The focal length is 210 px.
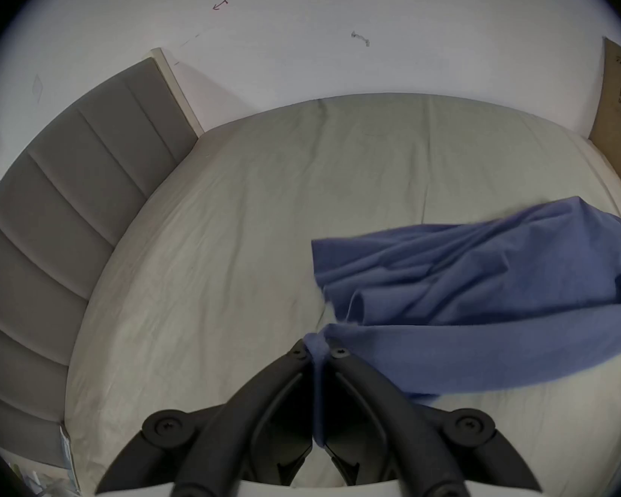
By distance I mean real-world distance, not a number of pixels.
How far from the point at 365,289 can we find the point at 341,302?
23 millimetres

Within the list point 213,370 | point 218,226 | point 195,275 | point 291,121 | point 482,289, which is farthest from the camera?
point 291,121

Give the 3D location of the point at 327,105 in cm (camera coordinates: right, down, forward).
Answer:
(4.0, -35.5, 45.7)

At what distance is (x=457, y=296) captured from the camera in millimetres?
147

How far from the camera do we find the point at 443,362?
4.67 inches

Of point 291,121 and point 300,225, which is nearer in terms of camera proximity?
point 300,225

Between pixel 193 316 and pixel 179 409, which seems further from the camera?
pixel 193 316

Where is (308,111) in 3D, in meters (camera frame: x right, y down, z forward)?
(-0.006, -0.333, 0.455)

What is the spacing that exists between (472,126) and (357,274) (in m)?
0.398

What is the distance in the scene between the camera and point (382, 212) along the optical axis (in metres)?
0.223

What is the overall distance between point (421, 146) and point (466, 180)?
0.095 metres

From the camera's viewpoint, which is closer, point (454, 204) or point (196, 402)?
point (196, 402)

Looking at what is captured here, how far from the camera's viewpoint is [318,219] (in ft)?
0.785

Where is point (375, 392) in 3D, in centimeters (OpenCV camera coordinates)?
(2.2, 4.9, 6.0)

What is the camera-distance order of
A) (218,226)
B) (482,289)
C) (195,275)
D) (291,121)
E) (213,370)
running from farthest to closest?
(291,121) → (218,226) → (195,275) → (213,370) → (482,289)

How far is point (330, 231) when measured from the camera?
0.739ft

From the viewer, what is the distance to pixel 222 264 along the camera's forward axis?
0.237 meters

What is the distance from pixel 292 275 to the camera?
206mm

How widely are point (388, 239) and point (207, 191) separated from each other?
315mm

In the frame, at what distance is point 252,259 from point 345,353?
167 millimetres

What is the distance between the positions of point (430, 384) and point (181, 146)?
781mm

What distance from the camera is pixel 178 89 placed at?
0.494m

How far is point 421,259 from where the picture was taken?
17.5cm
